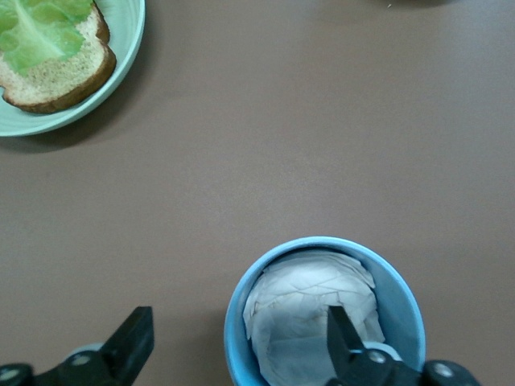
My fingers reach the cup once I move 0.09 meters to the right, 0.01 meters down and 0.00 meters forward.
